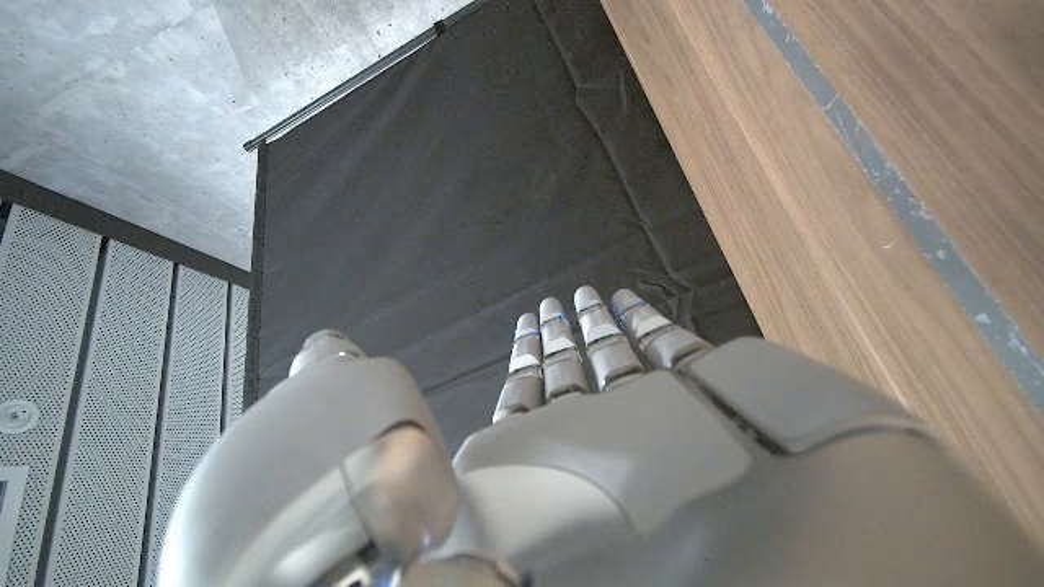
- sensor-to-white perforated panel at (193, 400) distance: 126.0cm
